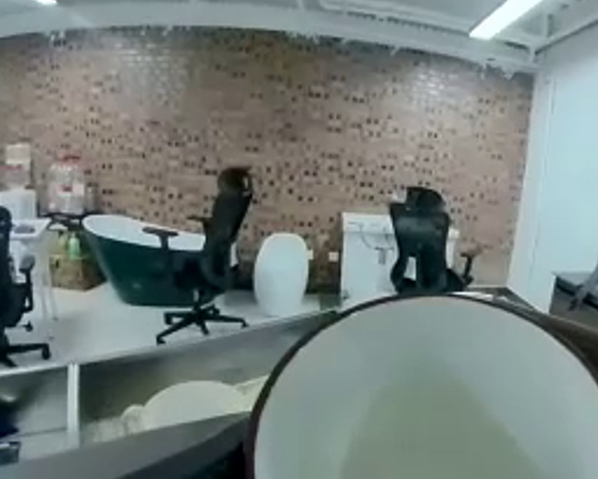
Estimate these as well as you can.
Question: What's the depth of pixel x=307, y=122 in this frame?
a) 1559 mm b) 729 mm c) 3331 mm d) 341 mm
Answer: c

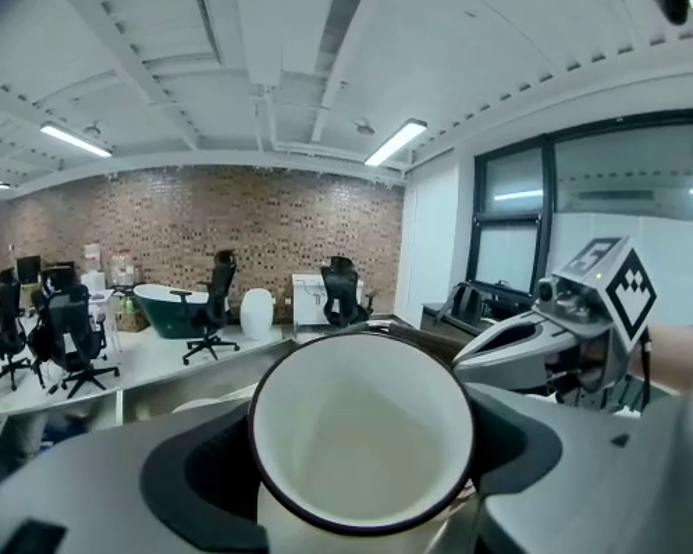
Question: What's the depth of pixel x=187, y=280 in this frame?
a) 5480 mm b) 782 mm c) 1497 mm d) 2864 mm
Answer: d

